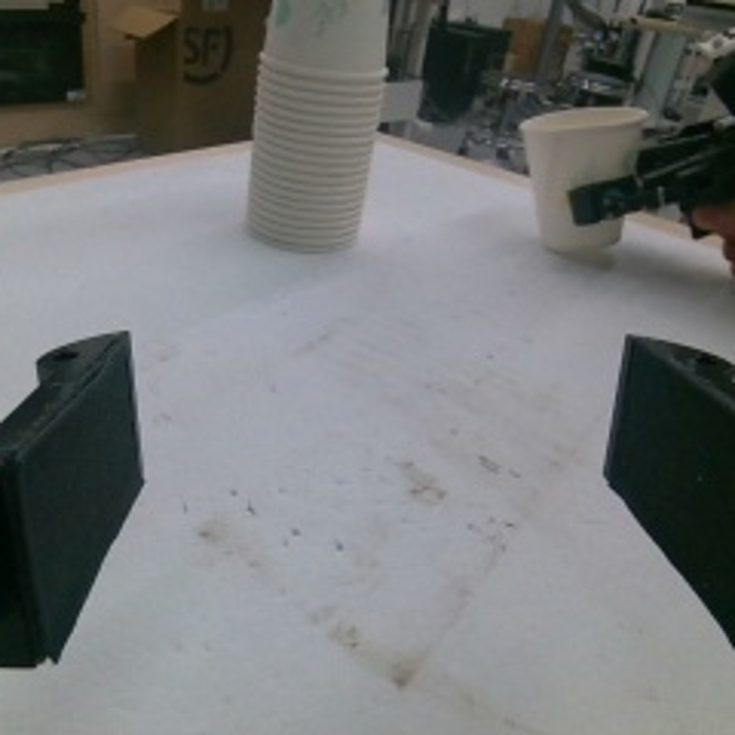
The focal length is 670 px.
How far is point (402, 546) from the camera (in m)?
0.21
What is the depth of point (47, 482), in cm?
7.4
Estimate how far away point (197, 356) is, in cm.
28.6
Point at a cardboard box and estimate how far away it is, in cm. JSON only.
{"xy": [200, 38], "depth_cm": 244.4}
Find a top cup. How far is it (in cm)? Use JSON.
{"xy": [326, 35], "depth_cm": 33.9}
